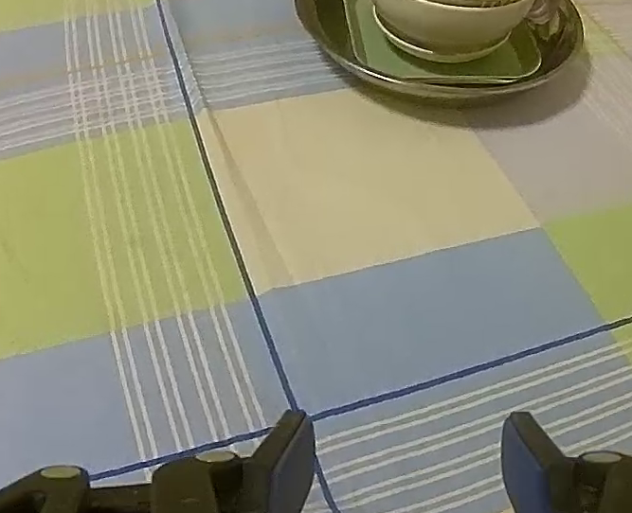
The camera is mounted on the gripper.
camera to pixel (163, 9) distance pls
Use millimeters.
530 mm.
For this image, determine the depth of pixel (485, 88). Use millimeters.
440 mm.
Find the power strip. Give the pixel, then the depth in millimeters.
I don't see a power strip.
